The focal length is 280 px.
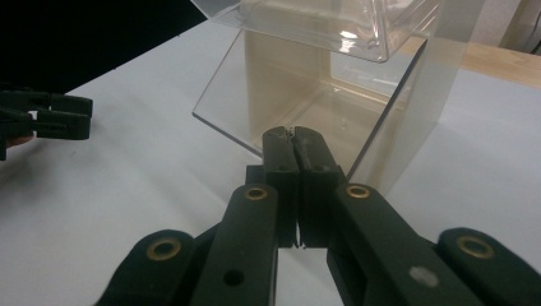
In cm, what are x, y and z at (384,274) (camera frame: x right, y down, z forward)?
(2.1, 2.2, 5.0)

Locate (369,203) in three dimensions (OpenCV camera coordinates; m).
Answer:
(0.025, 0.013, 0.070)

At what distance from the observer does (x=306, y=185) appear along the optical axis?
0.270 ft

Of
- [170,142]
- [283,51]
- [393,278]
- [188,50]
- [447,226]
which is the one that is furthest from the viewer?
[188,50]

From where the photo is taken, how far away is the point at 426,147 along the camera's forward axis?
0.825 ft

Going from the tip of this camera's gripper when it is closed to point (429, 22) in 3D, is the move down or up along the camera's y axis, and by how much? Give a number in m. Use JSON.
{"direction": "up", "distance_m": 0.072}

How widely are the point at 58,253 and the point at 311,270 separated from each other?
211 mm

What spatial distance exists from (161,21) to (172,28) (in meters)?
0.032

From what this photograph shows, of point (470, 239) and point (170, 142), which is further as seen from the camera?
point (170, 142)

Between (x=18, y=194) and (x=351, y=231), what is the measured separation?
1.163 ft

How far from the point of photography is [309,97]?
0.311 metres

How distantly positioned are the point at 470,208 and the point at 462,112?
0.371ft

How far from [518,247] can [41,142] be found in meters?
0.479

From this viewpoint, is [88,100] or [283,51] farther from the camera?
[88,100]

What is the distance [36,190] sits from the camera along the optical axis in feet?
0.931

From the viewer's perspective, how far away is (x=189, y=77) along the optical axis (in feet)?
1.301

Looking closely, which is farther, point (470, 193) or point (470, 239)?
point (470, 193)

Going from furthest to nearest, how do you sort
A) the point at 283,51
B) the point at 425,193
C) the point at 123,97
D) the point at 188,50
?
the point at 188,50 > the point at 123,97 > the point at 283,51 > the point at 425,193

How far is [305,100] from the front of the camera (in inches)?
12.19

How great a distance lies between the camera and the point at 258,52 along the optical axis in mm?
240

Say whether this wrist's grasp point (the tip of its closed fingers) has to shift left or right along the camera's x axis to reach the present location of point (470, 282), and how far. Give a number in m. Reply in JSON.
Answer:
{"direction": "right", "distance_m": 0.028}

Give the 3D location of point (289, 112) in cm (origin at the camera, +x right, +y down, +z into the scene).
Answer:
(2.0, -4.3, 30.0)

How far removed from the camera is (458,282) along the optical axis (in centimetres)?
4.7

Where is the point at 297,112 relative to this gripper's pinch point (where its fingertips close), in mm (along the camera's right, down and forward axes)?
(21, -50, 187)

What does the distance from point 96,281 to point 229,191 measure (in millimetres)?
121

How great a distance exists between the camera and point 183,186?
26.1 cm

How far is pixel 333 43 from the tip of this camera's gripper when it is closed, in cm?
7.0
